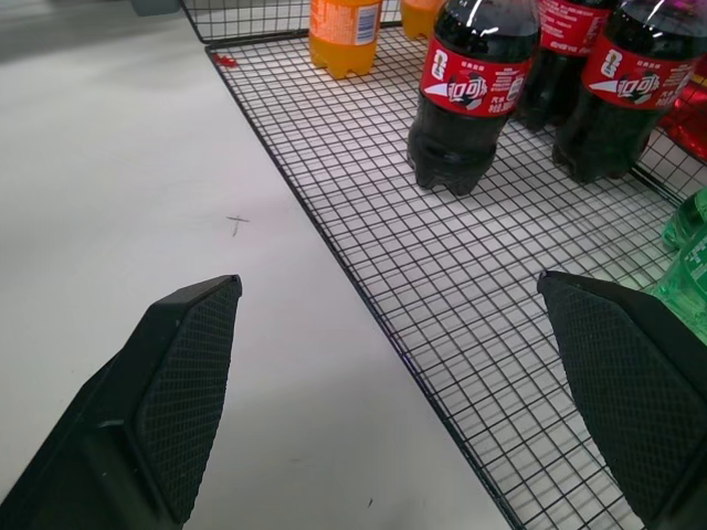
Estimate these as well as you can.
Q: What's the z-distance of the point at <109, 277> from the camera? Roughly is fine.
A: 23 cm
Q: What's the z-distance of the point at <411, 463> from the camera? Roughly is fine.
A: 19 cm
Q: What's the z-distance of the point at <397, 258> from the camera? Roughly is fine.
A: 26 cm
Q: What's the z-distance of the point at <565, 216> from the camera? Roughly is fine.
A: 30 cm
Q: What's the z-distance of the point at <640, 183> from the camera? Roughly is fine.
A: 34 cm
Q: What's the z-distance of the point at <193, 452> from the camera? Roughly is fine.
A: 7 cm
